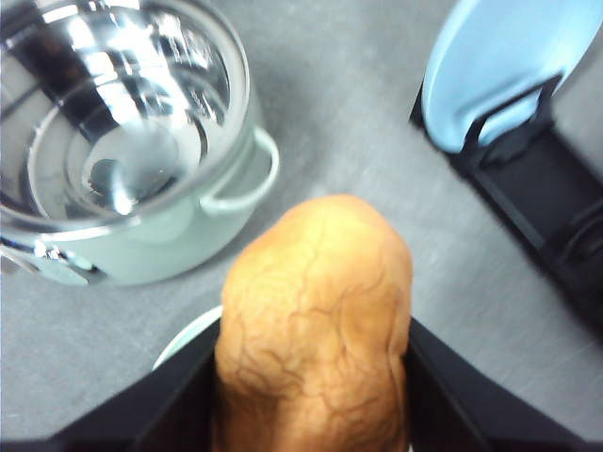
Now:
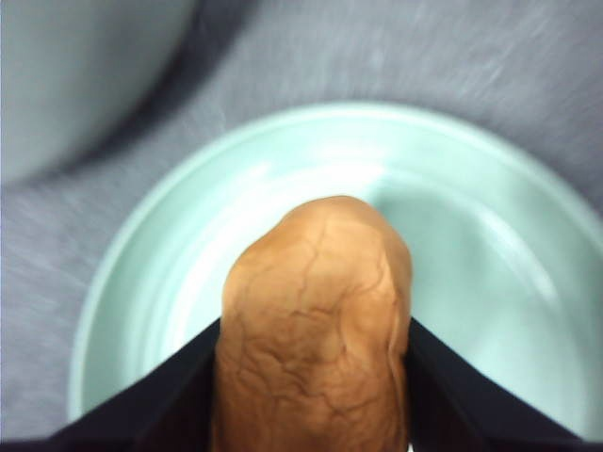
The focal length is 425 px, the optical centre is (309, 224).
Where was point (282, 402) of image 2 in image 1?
moved
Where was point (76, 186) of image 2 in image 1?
[149, 288]
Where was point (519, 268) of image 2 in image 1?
hidden
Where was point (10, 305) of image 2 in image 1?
[89, 345]
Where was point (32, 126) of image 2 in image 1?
[159, 271]
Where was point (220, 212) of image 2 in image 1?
hidden
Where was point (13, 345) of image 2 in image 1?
[86, 369]
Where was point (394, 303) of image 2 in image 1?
moved
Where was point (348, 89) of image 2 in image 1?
hidden
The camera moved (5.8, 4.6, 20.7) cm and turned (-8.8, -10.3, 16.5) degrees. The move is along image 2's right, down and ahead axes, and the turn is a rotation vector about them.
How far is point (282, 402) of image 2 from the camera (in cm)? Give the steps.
In image 1: it moved, so can't triangulate
Depth ≈ 8.8 cm
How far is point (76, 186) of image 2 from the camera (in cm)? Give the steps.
In image 1: (149, 288)
Lens distortion: small
Without the rotation = (149, 288) rotated by (8.8, 10.3, -16.5) degrees = (246, 251)
Shift in x = 246 - 76 = 170 px
Pixels from centre = 246 - 309 = -63 px
Depth = (focal length * move right - pixels from centre * move ahead) / shift = (425 * 5.8 - (-63) * 20.7) / 170 = (2465 - (-1304.1)) / 170 = 3769.1 / 170 = 22.2 cm
